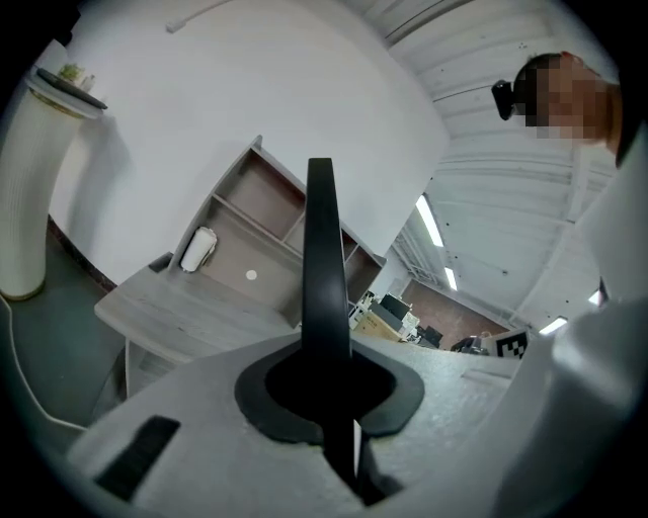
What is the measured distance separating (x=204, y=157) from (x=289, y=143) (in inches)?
14.76

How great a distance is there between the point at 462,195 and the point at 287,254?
2.50 metres

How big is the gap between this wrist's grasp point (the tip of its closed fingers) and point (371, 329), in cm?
283.2

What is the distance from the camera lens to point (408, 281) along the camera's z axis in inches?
221.84

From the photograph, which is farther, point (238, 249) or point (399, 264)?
point (399, 264)

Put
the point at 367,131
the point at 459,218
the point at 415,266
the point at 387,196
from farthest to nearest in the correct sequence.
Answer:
the point at 415,266 > the point at 459,218 > the point at 387,196 > the point at 367,131

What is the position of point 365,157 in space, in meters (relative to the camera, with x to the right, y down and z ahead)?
(0.231, -0.574, 0.769)

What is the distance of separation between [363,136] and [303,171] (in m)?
0.44

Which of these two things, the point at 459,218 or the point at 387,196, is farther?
the point at 459,218

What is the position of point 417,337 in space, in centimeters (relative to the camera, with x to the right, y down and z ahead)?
(177.2, 153.1, 245.3)

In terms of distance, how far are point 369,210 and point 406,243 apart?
3.80 meters

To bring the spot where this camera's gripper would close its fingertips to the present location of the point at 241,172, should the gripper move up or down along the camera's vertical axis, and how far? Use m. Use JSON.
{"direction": "up", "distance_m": 0.405}

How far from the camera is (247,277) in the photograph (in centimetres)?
69.3

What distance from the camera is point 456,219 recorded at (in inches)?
82.87

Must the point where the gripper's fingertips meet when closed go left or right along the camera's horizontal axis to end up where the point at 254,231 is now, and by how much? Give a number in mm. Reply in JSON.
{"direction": "left", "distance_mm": 320}

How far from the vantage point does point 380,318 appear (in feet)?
8.66

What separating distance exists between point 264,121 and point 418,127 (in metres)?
1.14

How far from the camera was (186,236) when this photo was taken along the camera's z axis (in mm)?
445

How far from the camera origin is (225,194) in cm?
54.0

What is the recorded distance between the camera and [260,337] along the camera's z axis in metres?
0.53

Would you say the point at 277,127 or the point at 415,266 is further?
the point at 415,266

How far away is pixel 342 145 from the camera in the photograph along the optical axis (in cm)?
69.6

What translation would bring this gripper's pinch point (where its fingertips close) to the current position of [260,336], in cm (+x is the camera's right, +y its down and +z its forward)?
(-25.6, 25.6, 42.1)

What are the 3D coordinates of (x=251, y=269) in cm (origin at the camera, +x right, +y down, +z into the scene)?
(-35.0, 5.9, 69.1)

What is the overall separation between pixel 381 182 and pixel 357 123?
374 millimetres

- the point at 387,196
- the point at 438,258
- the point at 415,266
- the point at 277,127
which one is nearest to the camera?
the point at 277,127

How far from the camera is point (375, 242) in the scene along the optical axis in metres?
0.99
